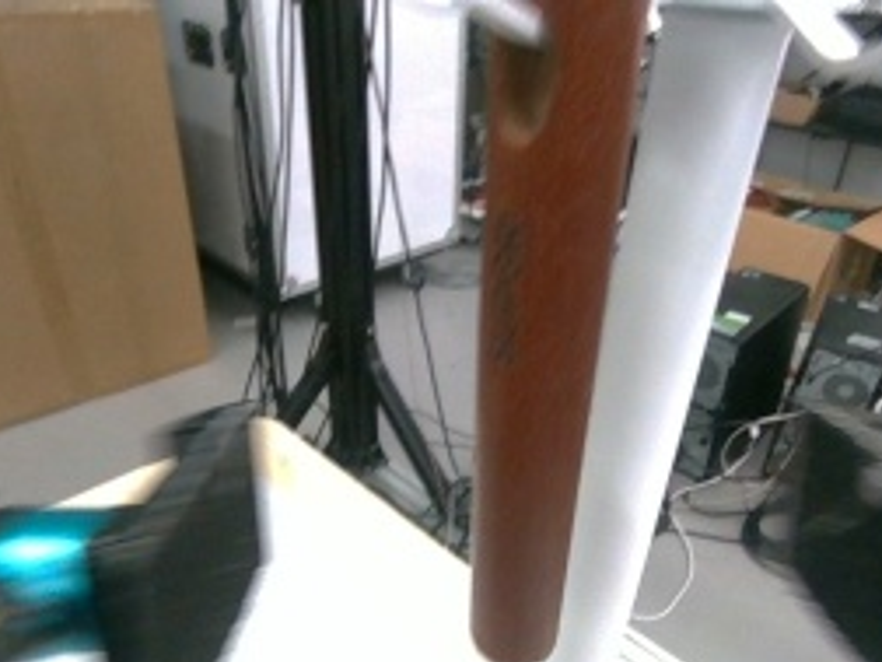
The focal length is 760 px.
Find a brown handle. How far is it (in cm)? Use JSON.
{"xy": [561, 89], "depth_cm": 8.7}
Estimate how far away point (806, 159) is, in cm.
276.7
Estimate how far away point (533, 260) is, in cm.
9.8
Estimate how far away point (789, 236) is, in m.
2.194
